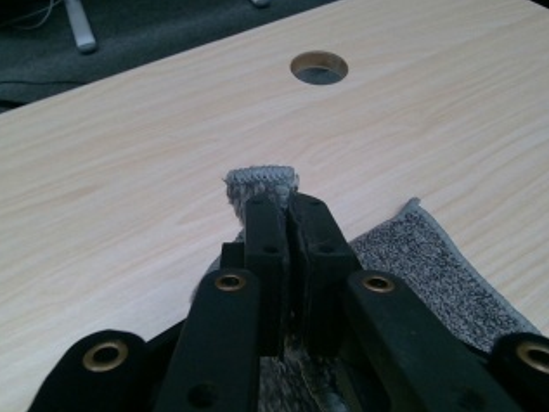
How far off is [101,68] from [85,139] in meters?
1.31

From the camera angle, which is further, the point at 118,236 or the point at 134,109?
the point at 134,109

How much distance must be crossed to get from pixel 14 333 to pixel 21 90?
1457 mm

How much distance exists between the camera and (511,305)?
20.9 centimetres

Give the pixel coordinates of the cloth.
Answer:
[262, 180]

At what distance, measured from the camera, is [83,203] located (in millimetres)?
238

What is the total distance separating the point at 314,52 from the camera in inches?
13.47

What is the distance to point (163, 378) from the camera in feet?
0.21

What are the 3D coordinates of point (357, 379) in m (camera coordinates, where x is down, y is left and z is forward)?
(0.032, -0.015, 0.070)

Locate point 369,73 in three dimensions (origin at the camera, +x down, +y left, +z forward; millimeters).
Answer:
(-113, -80, 324)

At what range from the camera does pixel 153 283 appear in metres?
0.21

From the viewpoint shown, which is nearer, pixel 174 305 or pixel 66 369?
pixel 66 369

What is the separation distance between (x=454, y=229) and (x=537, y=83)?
0.588 ft

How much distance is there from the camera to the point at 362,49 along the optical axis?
34.6cm

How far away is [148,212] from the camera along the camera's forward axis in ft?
0.77

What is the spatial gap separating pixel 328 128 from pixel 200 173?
0.334 ft

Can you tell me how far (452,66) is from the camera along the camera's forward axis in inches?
13.12

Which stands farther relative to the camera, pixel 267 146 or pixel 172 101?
pixel 172 101
